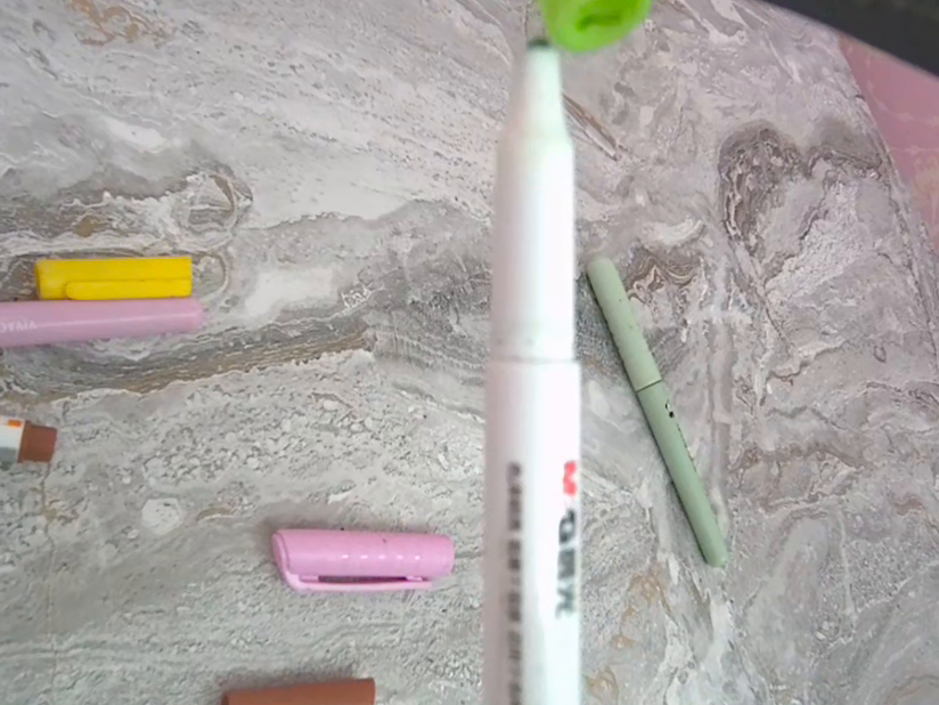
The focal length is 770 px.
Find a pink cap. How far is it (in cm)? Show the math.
Pixel: (331, 559)
Edge pixels: (276, 560), (452, 560)
Size in the image = 452 - 276 = 176 px
True size ≈ 5.7 cm
Depth = focal length × true size / size in the image = 770 × 5.7 / 176 = 24.9 cm
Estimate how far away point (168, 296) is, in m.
0.230
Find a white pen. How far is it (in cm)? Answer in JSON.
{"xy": [528, 616], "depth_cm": 7.9}
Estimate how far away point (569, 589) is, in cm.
8.1
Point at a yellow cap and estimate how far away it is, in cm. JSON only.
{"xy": [72, 278], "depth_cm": 21.6}
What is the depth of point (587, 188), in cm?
37.0
